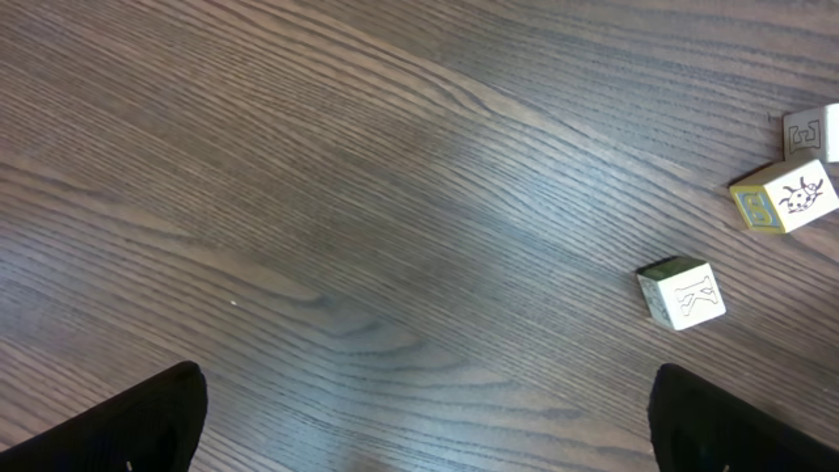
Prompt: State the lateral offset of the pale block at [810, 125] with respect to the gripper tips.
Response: Right 0.214 metres.

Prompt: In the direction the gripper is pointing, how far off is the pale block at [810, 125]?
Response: 0.165 metres.

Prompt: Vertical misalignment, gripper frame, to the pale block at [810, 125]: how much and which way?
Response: Up 0.025 metres.

